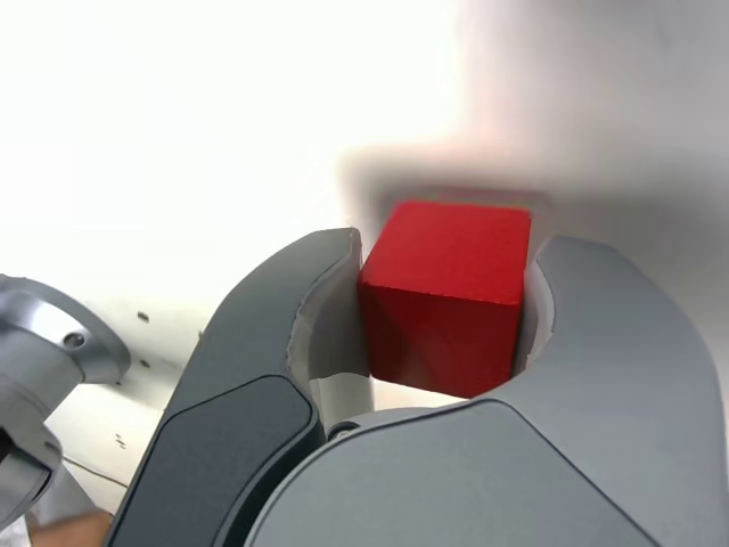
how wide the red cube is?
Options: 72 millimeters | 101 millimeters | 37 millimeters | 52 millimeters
37 millimeters
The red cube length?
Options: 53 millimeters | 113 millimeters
53 millimeters
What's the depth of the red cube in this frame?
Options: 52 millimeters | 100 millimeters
100 millimeters
